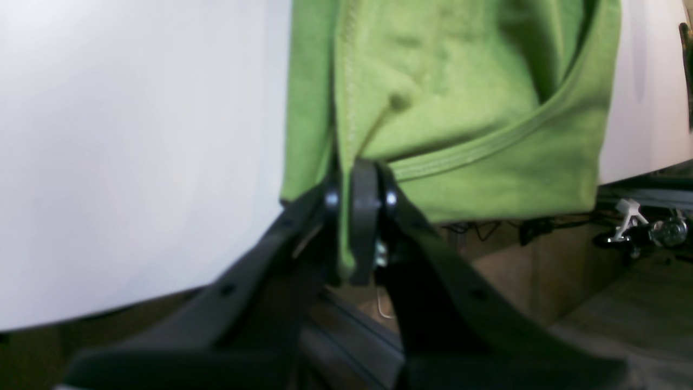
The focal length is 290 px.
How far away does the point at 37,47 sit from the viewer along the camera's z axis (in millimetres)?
81

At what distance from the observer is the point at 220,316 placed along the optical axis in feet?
0.18

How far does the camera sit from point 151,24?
0.305 ft

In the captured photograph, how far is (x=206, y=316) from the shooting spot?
0.06m
